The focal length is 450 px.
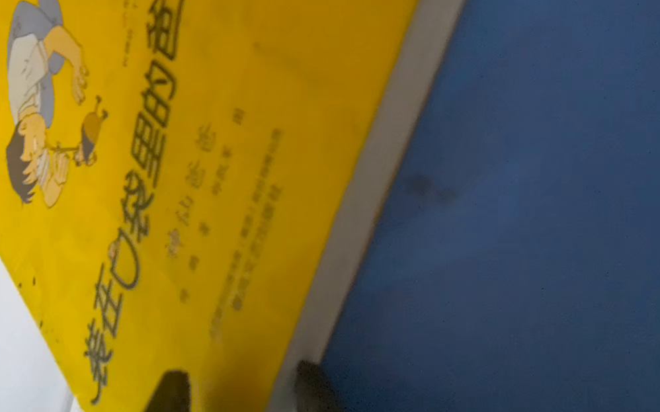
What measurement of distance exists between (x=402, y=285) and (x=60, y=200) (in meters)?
0.116

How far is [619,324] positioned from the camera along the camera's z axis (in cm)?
7.7

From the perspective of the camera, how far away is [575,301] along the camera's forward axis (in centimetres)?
7.9

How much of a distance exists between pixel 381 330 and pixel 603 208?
42 mm

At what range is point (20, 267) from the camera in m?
0.158

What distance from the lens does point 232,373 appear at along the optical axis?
0.314 ft

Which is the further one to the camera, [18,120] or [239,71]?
[18,120]

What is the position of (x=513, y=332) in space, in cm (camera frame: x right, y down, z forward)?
(2.8, 1.8, 8.3)

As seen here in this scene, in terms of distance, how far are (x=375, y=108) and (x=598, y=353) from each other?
0.151 ft

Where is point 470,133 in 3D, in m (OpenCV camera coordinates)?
(0.024, -0.012, 0.084)

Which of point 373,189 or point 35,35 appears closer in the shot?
point 373,189

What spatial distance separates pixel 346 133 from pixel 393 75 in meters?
0.012

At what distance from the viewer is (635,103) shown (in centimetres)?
7.4

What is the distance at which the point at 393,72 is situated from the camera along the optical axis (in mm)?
74

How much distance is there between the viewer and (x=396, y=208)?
0.092 meters

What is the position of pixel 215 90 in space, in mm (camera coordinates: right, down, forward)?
(-26, -24, 96)

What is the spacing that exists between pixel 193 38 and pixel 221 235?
0.044 metres

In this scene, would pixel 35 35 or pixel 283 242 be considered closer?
pixel 283 242

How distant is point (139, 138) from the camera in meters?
0.113

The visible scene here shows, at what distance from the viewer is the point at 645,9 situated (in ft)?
0.234

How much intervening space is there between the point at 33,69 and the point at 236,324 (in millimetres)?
134
